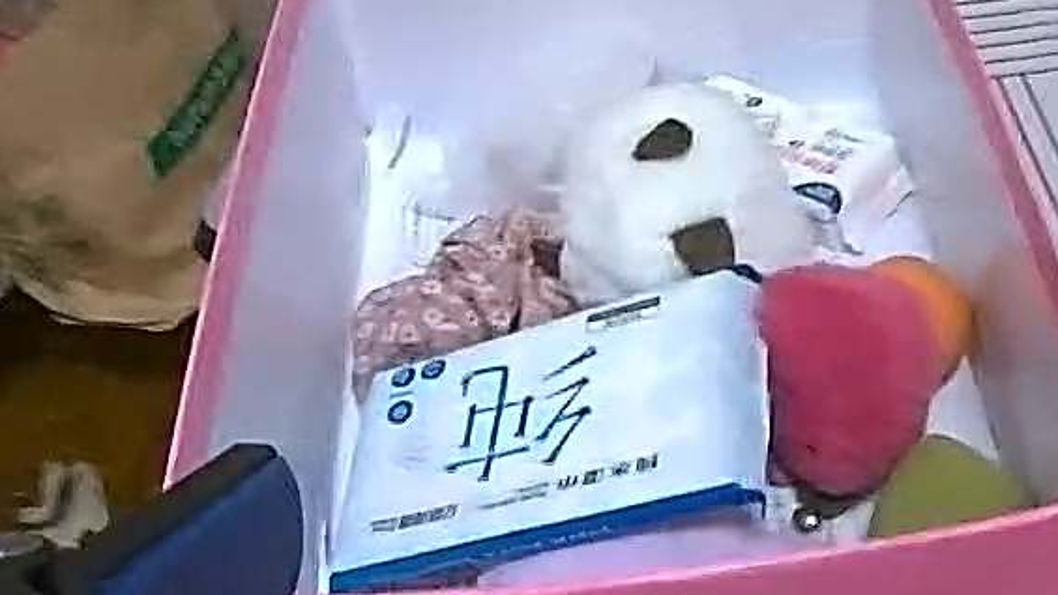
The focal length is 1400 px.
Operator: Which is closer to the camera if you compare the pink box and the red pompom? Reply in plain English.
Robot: Looking at the pink box and the red pompom, the camera sits closer to the red pompom.
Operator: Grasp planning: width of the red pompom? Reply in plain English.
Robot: The physical width of the red pompom comes out to 4.9 centimetres.
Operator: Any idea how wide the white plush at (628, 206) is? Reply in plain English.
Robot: The span of the white plush at (628, 206) from edge to edge is 6.6 centimetres.
